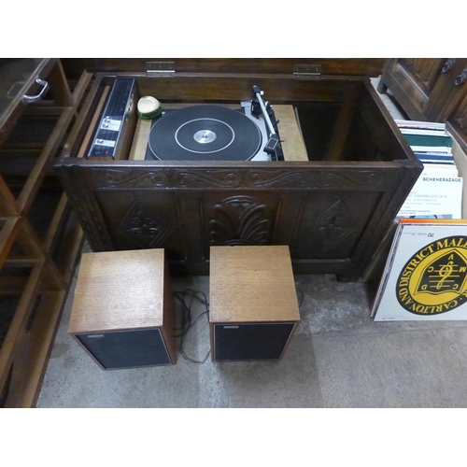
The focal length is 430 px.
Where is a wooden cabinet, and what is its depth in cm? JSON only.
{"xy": [248, 191], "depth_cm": 105.8}
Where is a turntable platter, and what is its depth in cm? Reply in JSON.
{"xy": [204, 134], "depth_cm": 117.2}
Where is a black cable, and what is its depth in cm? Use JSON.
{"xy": [188, 318], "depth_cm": 127.5}
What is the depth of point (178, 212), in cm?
110.2
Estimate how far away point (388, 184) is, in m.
1.040
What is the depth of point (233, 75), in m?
1.234
